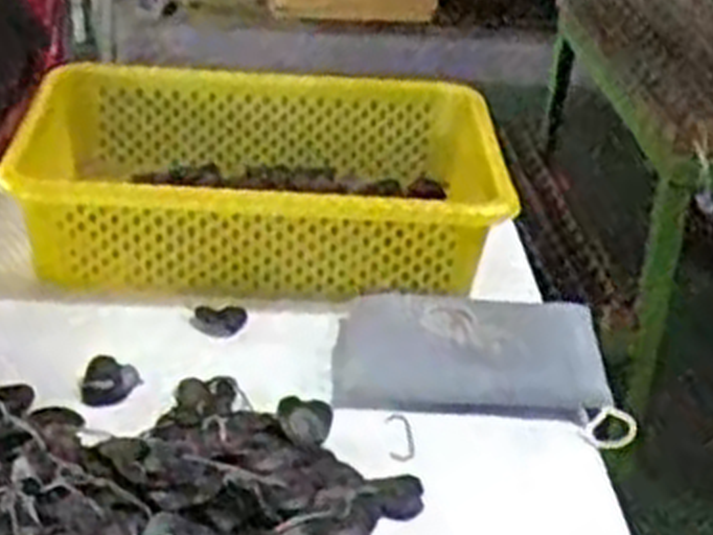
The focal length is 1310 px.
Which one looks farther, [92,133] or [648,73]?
[648,73]

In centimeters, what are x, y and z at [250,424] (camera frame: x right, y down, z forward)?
(-6.3, 9.4, 77.4)

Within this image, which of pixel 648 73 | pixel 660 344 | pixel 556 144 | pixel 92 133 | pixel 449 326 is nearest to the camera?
pixel 449 326

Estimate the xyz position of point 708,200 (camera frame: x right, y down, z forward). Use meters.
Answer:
(0.446, -0.085, 1.669)

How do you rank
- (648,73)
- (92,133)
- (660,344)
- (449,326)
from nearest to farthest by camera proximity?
(449,326), (92,133), (660,344), (648,73)

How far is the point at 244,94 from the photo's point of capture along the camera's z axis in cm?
113.6

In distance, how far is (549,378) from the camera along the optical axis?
0.845 meters

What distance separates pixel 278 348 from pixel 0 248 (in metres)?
0.253

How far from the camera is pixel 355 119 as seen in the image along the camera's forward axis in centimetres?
114.0

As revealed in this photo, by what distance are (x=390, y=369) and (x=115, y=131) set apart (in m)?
0.390

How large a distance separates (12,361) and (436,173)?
46.6 cm

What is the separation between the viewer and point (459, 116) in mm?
1154

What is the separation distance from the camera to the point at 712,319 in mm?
1610

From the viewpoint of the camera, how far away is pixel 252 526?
68.3cm

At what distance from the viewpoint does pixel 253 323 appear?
0.919m

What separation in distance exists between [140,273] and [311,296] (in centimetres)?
12.3

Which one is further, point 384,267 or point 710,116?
point 710,116

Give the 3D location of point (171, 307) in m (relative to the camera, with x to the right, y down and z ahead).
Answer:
(-0.131, 0.029, 0.923)

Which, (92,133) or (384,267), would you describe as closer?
(384,267)

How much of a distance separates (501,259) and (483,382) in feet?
0.446

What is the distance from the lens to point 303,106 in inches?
44.56

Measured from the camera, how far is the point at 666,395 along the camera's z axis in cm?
160.9

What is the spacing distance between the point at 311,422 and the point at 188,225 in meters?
0.197
